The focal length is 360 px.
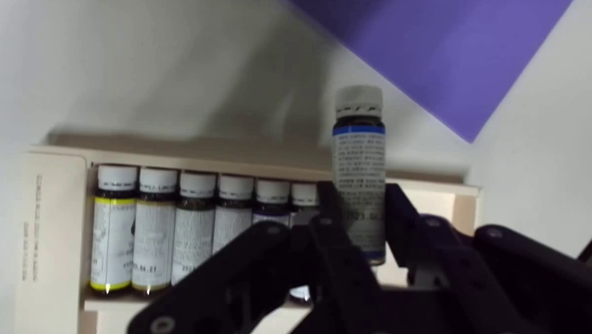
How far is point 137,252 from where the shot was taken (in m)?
0.23

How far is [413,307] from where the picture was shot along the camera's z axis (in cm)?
9.0

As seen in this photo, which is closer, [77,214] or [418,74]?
[77,214]

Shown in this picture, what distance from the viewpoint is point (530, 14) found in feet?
0.87

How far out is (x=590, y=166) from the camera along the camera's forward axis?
28.3cm

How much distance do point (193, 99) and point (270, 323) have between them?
16.4 cm

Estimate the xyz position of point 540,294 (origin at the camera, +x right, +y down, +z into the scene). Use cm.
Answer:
(7.0, 3.7, 10.5)

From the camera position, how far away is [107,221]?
217 mm

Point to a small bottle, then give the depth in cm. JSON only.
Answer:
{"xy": [359, 155], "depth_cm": 15.7}

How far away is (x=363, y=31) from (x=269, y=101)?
3.18 inches

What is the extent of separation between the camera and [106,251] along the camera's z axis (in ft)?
0.72

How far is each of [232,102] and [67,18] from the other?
0.11m

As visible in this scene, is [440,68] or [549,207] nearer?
[440,68]

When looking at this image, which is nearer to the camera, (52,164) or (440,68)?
(52,164)

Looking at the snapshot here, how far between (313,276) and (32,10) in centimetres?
23.4

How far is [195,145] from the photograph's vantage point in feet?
0.79

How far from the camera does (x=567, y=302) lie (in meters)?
0.10

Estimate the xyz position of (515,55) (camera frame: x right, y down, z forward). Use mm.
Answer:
(159, -81, 266)
